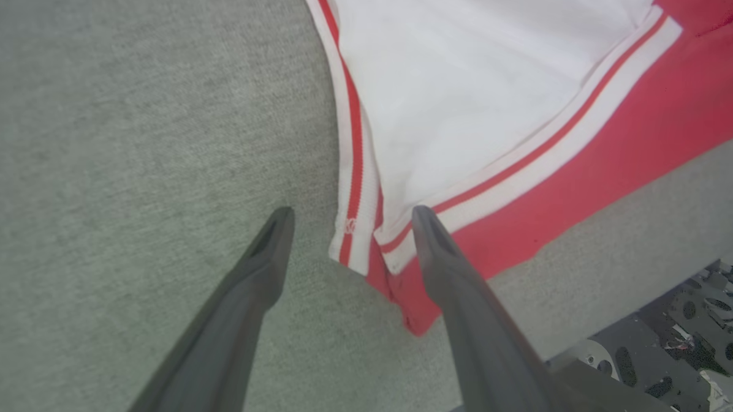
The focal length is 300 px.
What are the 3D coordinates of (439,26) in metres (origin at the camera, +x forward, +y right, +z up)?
(0.122, 0.031, 0.076)

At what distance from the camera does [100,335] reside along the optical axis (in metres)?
0.109

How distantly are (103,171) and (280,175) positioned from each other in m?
0.064

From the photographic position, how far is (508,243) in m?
0.137

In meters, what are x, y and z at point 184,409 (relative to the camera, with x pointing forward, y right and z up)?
(0.052, -0.032, -0.036)

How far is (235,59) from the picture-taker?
0.111m

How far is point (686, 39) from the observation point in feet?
0.467

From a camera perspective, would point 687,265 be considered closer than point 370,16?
No

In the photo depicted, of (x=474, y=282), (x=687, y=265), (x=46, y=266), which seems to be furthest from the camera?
(x=687, y=265)

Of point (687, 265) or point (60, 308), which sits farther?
point (687, 265)

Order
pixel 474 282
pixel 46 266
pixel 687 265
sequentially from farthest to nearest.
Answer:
pixel 687 265
pixel 46 266
pixel 474 282

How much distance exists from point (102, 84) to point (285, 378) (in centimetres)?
13.3

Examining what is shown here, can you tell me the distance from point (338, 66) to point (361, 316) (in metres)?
0.102

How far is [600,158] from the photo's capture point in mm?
142

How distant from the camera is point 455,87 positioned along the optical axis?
0.409 ft

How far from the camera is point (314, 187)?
117mm

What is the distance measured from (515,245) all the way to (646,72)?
11.0 centimetres

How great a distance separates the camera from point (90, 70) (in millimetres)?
104

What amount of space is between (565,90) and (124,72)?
0.609ft

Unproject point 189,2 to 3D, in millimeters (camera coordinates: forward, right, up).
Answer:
(109, -68, 79)

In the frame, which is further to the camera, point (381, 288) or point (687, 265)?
point (687, 265)

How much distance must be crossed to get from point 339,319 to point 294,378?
0.099ft

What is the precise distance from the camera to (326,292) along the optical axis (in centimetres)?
12.2
